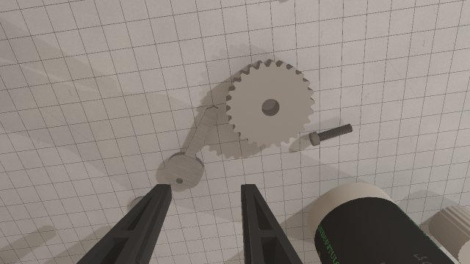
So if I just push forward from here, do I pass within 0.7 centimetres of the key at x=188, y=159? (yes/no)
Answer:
no
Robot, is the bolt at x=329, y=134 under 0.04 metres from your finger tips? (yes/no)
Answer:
no
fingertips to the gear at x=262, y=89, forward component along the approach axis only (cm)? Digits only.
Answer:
3.7
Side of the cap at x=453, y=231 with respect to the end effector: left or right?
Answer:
right
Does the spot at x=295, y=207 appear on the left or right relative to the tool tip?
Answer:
right
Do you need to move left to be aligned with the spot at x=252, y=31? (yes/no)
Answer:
no
